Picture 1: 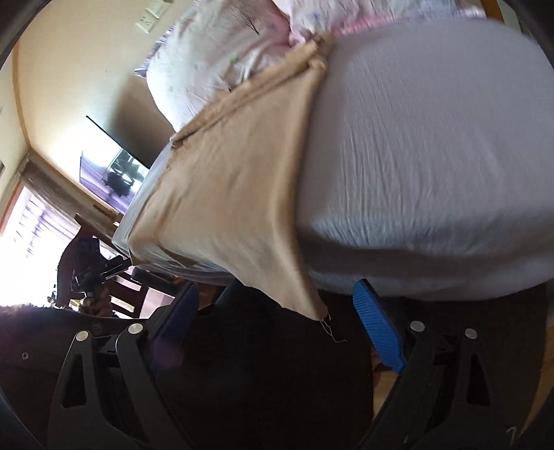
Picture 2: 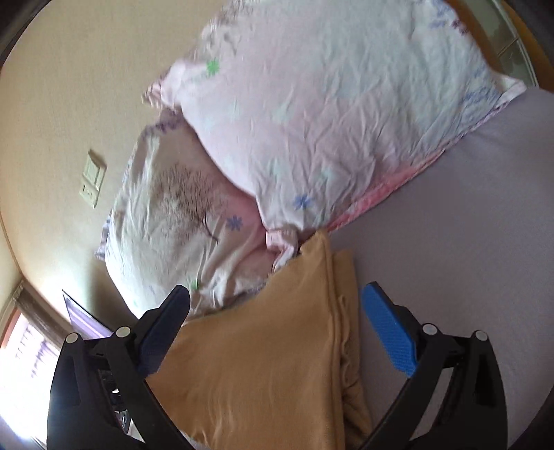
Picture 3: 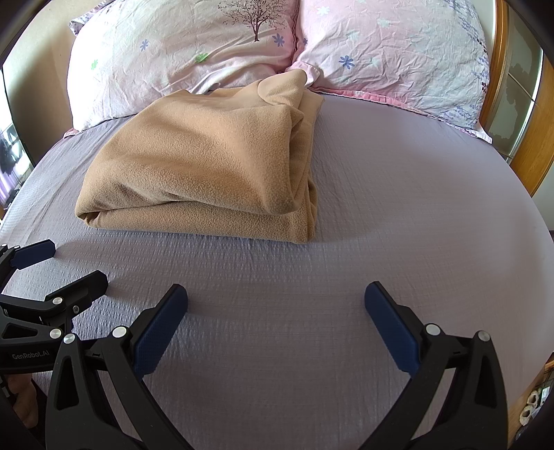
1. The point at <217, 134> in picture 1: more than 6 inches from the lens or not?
Yes.
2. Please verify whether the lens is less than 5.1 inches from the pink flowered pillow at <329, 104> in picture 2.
No.
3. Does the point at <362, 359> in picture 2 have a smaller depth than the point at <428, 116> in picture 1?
No.
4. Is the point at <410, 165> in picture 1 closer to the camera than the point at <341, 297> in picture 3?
Yes.
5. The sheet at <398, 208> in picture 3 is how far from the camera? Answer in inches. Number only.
6.3
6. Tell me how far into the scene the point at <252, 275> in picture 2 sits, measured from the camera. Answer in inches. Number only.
12.7
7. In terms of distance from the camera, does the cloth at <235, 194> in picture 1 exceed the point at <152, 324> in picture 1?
Yes.
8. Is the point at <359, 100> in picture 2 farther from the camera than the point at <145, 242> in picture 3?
Yes.
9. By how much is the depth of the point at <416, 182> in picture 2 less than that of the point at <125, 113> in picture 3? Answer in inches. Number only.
3.3
